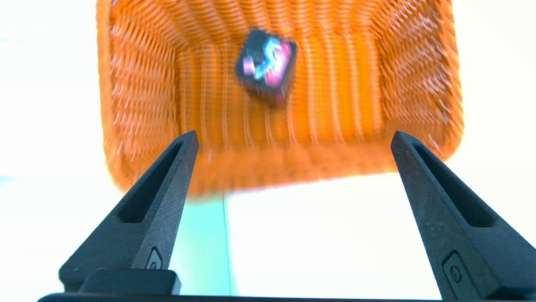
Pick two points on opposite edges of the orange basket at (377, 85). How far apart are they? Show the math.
Real size ≈ 29.4 cm
Opposite edges: (101, 97), (460, 97)
Size in pixels = 460 − 101 = 359 px
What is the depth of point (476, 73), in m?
0.301
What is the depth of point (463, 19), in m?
0.305
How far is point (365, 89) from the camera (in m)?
0.302
